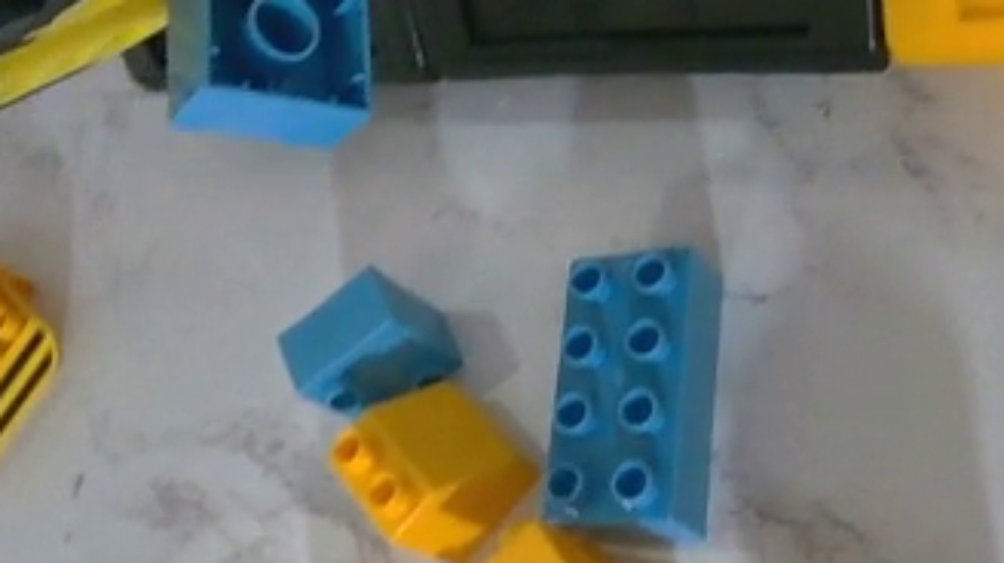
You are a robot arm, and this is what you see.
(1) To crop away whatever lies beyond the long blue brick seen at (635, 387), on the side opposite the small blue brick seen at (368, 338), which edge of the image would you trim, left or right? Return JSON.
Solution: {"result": "right"}
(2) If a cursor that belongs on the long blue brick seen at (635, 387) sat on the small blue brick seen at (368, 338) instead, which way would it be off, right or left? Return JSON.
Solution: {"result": "left"}
